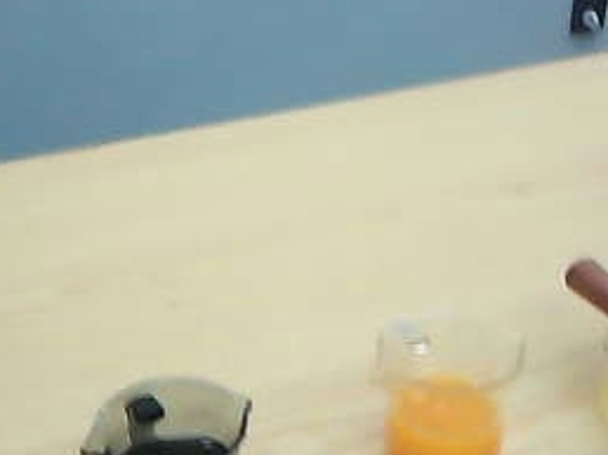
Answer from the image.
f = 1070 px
I need to know: is the point at x=269, y=27 nearer the camera than the point at x=491, y=97 is?
(1) No
(2) Yes
1
What's the distance from my viewpoint to the point at x=390, y=1?
(1) 217 centimeters
(2) 105 centimeters
1
The point at x=507, y=60 is how far from the camera?
(1) 239 centimeters
(2) 114 centimeters
(3) 500 centimeters
1
What distance is the point at x=250, y=107 from the camera at?
(1) 431 centimeters
(2) 879 centimeters
(3) 212 centimeters
3
